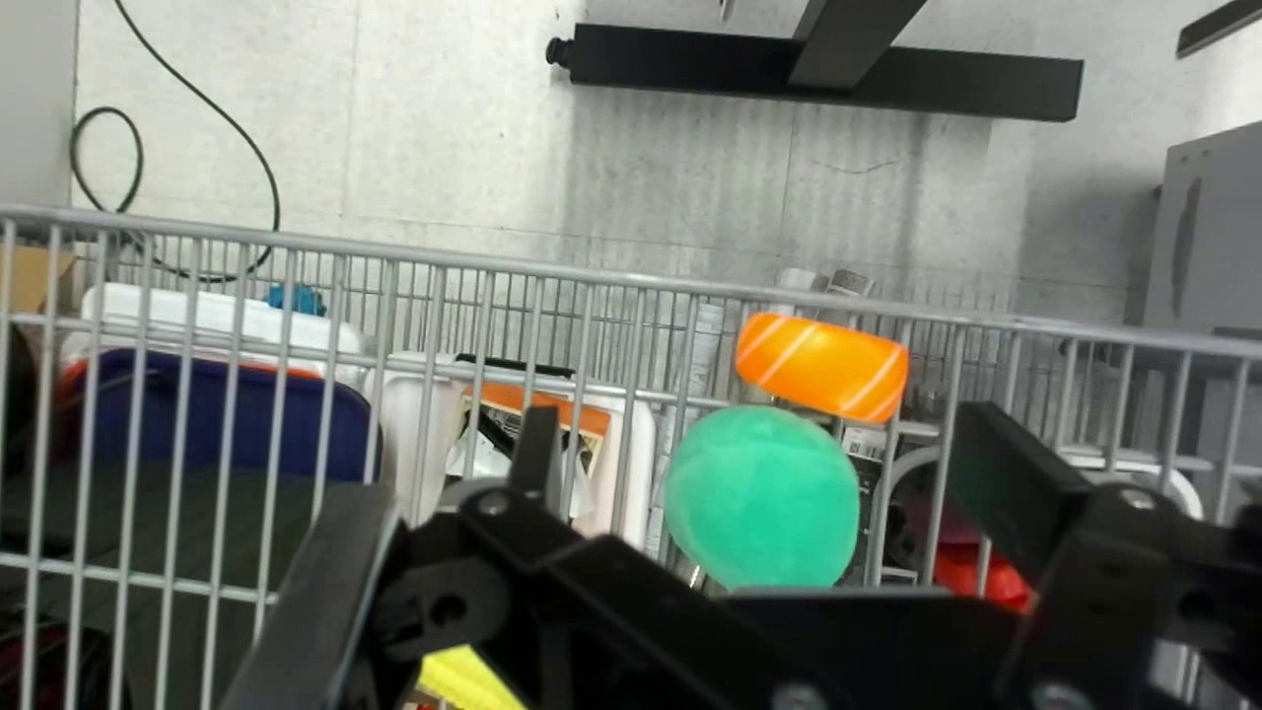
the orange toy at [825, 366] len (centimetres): 5.8
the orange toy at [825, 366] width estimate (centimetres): 2.8
